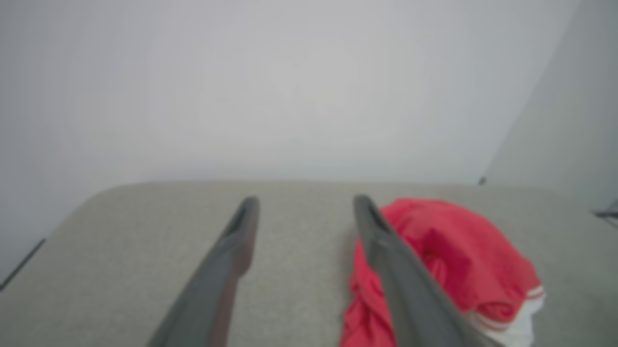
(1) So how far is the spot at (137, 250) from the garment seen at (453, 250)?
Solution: 14.4 inches
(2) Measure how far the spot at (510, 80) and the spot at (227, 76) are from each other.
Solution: 27.5 inches
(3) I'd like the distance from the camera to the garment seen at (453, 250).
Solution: 8.7 inches
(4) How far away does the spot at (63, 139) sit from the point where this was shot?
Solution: 19.2 inches
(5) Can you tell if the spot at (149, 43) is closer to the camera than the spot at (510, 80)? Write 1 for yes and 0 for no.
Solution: 1
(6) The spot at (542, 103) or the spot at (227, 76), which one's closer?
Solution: the spot at (227, 76)
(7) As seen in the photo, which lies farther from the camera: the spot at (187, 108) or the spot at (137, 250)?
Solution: the spot at (187, 108)
